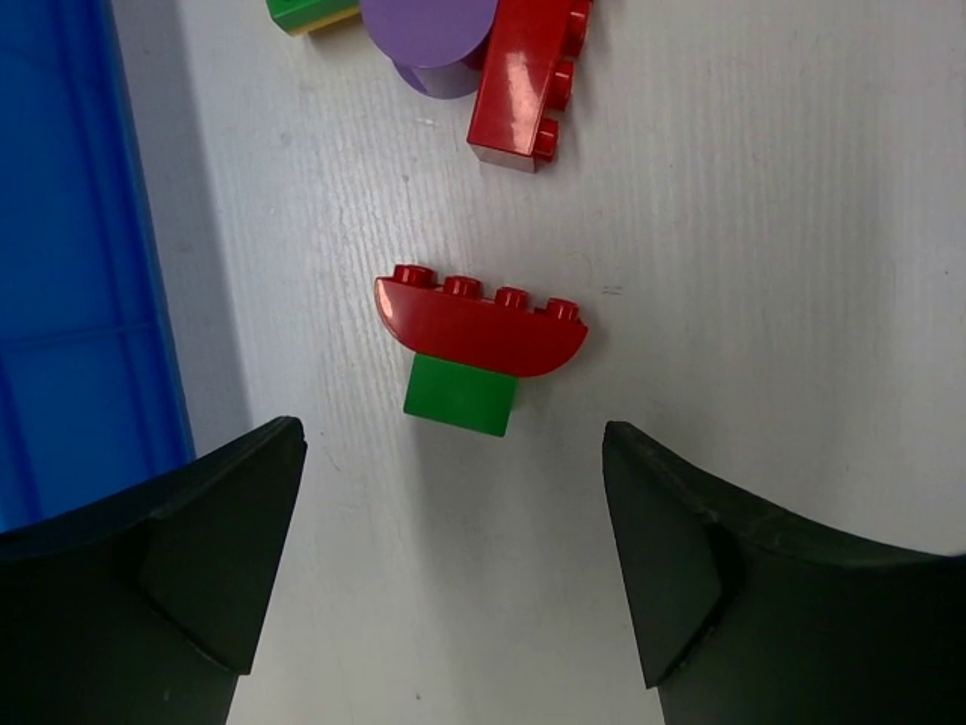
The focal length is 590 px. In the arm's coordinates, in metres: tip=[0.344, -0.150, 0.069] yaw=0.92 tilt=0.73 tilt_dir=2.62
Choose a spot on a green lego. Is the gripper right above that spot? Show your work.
Green lego: at (455, 393)
Where the gripper would land: (467, 407)
Offset right in the picture ~ -0.004 m
Offset up in the picture ~ 0.005 m
Picture right, in the arm's axes = (cos(yaw), sin(yaw)) = (cos(0.92), sin(0.92)) = (0.606, 0.796)
Picture up, in the arm's axes = (-sin(yaw), cos(yaw)) = (-0.796, 0.606)
Move = offset right * picture right + offset up * picture up = -0.004 * (0.606, 0.796) + 0.005 * (-0.796, 0.606) = (-0.006, 0.000) m
Goal = tip + move = (0.344, -0.150) + (-0.006, 0.000) = (0.338, -0.150) m
Distance to move = sqrt((-0.006)**2 + 0.000**2) = 0.006 m
Lined up (within 0.02 m)? 0.006 < 0.02, so yes
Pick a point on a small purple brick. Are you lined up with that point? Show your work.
Small purple brick: at (433, 38)
Where the gripper would land: (467, 407)
Offset right in the picture ~ -0.009 m
Offset up in the picture ~ 0.104 m
Picture right, in the arm's axes = (cos(yaw), sin(yaw)) = (cos(0.92), sin(0.92)) = (0.606, 0.796)
Picture up, in the arm's axes = (-sin(yaw), cos(yaw)) = (-0.796, 0.606)
Move = offset right * picture right + offset up * picture up = -0.009 * (0.606, 0.796) + 0.104 * (-0.796, 0.606) = (-0.088, 0.056) m
Goal = tip + move = (0.344, -0.150) + (-0.088, 0.056) = (0.256, -0.094) m
Distance to move = sqrt((-0.088)**2 + 0.056**2) = 0.104 m
Lined up (within 0.02 m)? 0.104 >= 0.02, so no
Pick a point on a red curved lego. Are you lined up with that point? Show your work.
Red curved lego: at (498, 336)
Where the gripper would land: (467, 407)
Offset right in the picture ~ 0.009 m
Offset up in the picture ~ 0.022 m
Picture right, in the arm's axes = (cos(yaw), sin(yaw)) = (cos(0.92), sin(0.92)) = (0.606, 0.796)
Picture up, in the arm's axes = (-sin(yaw), cos(yaw)) = (-0.796, 0.606)
Move = offset right * picture right + offset up * picture up = 0.009 * (0.606, 0.796) + 0.022 * (-0.796, 0.606) = (-0.012, 0.020) m
Goal = tip + move = (0.344, -0.150) + (-0.012, 0.020) = (0.332, -0.130) m
Distance to move = sqrt((-0.012)**2 + 0.020**2) = 0.023 m
Lined up (within 0.02 m)? 0.023 >= 0.02, so no
